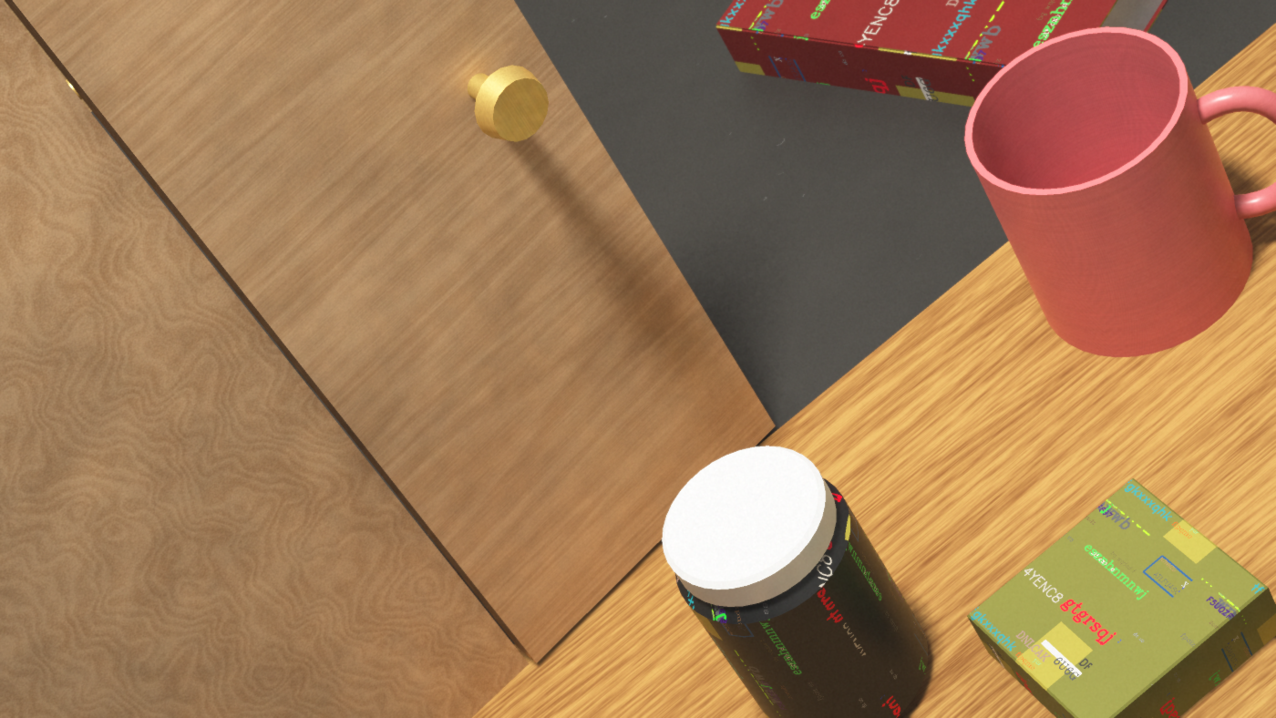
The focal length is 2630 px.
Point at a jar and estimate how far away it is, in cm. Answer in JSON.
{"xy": [793, 589], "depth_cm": 94.0}
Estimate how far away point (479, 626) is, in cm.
107.6
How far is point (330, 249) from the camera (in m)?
0.951
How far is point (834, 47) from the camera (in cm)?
123.4
